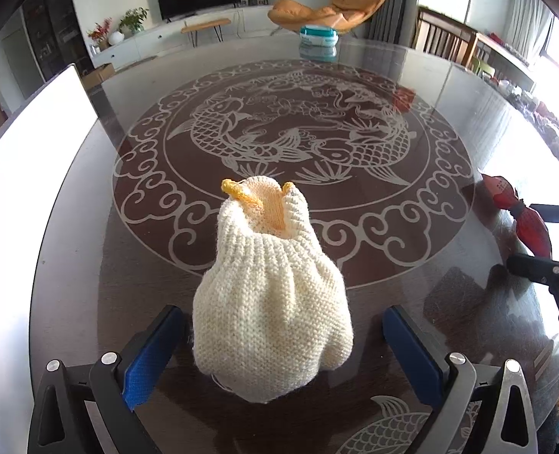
what's the real distance the table at (x=422, y=101) to point (x=295, y=228)
1. 275 mm 2. 141 mm
1
Camera distance of the knit hat at (x=268, y=300)?
1. 330 mm 2. 76 mm 3. 159 mm
2
How much distance separates the camera from the table at (x=422, y=101)?
1. 117 mm 2. 230 mm
2
Work out how far point (x=397, y=314) is from the camera's viewpoint.
1. 94 mm 2. 45 mm
1
How much further from the lens than point (x=295, y=228) is point (x=350, y=171)?
1. 123 mm 2. 16 mm 3. 62 mm 4. 31 mm
3
Please identify which of point (x=205, y=368) and point (x=148, y=269) is nearest the camera.
1. point (x=205, y=368) 2. point (x=148, y=269)
1
Which object lies further away from the lens, point (x=427, y=317) or point (x=385, y=138)?
1. point (x=427, y=317) 2. point (x=385, y=138)
2
Straight-line distance, point (x=427, y=317) to the knit hat at (x=268, y=300)?
1. 94 mm 2. 54 mm
1
